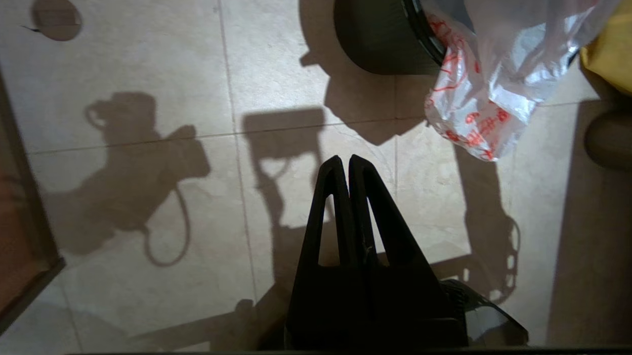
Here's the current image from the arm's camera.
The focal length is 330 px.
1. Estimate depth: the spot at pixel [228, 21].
52.1 centimeters.
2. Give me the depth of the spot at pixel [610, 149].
74.6 centimeters.
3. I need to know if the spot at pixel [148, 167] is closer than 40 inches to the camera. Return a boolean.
True
